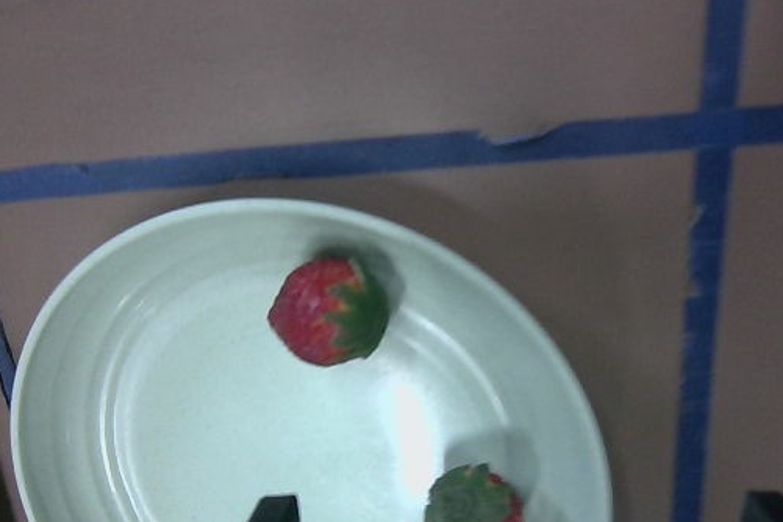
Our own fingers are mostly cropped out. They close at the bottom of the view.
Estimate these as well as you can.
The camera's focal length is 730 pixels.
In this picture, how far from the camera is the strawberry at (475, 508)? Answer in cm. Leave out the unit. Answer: 22.3
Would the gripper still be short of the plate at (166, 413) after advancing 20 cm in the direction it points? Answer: No.
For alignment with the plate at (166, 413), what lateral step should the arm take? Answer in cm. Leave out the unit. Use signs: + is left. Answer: 11.5
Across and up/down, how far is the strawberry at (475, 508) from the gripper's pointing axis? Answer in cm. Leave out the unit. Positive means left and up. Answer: [1.0, -2.5]
